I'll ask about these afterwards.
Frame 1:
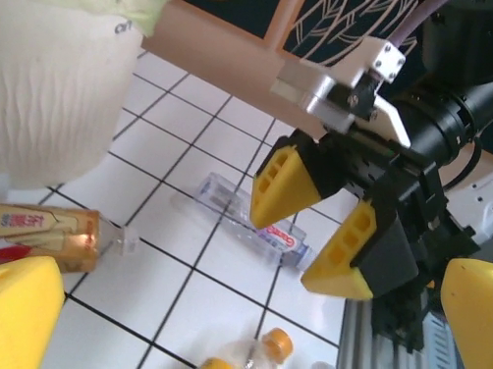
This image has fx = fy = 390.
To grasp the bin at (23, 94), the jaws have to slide left.
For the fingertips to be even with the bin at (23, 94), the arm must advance 28.6 cm.
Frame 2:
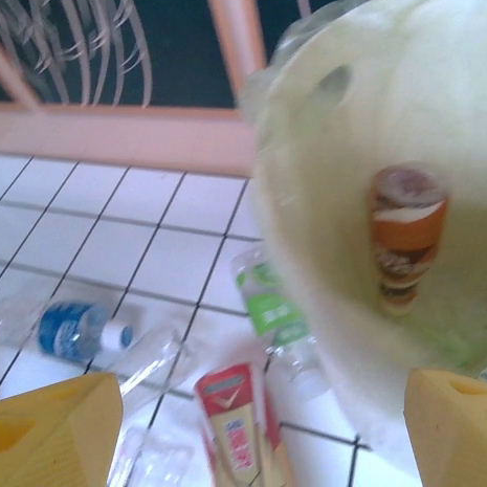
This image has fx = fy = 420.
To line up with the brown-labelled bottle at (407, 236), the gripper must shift right.
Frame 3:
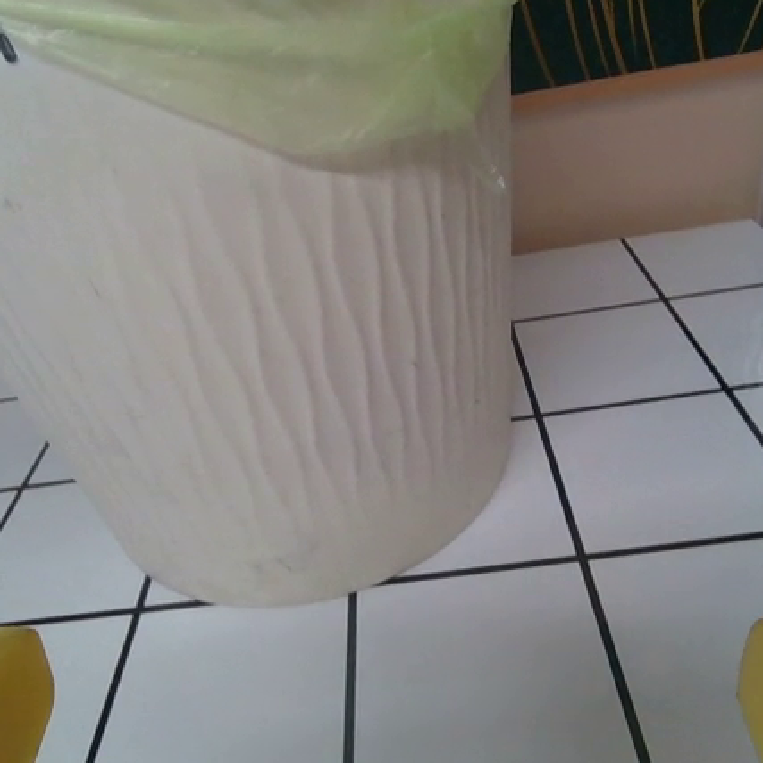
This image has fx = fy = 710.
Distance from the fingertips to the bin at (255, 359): 14.3 cm.
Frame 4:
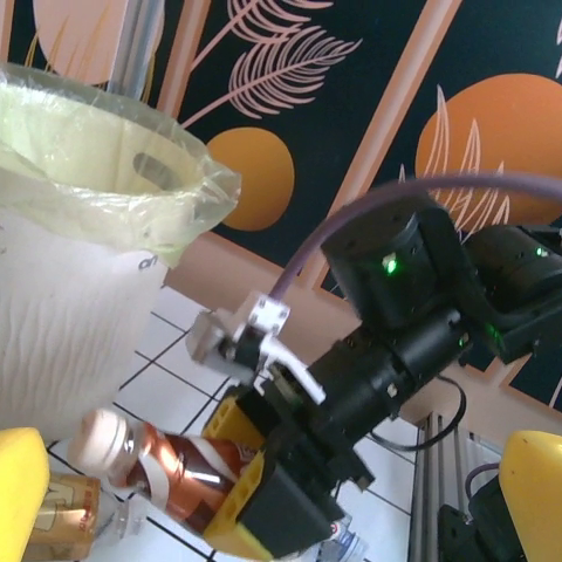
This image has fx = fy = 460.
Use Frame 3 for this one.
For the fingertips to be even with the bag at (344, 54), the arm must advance 11.9 cm.
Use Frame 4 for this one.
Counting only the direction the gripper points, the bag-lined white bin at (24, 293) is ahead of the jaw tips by 25.8 cm.
